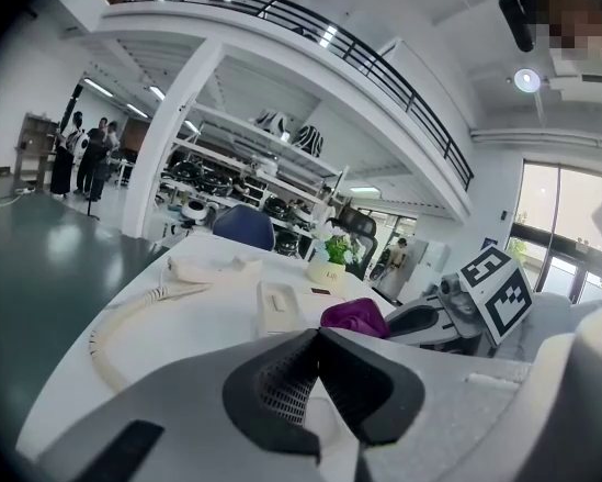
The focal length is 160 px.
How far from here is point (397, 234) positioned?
406.9cm

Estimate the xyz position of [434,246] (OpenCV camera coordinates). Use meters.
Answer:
(2.962, 0.114, 3.009)

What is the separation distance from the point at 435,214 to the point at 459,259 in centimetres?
125.7

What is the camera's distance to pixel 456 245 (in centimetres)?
278.8

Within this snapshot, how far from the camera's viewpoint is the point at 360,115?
1.67m

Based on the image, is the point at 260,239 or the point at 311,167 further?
the point at 311,167

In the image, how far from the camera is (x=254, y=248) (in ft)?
2.01

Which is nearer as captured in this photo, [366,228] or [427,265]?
[366,228]

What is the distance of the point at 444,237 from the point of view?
3.08m

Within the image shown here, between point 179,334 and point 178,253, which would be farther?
point 178,253

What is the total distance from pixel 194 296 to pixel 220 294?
47 mm

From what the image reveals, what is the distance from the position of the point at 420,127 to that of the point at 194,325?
351.1 cm

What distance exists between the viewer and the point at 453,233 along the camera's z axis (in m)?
2.91

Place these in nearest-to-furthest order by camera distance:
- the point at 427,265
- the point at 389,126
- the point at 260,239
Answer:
1. the point at 260,239
2. the point at 389,126
3. the point at 427,265

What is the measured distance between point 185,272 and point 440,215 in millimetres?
4689

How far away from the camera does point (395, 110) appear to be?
162.8 centimetres

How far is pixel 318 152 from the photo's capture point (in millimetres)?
1864

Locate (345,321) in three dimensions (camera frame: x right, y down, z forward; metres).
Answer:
(0.051, 0.094, 0.177)

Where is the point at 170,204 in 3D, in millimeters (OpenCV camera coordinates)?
(-1758, -486, 1925)

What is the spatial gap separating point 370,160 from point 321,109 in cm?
151.1

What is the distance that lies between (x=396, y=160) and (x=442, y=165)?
2.662ft

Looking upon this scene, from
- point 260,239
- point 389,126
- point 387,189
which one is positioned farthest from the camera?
point 387,189

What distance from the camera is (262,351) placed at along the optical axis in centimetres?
7.1
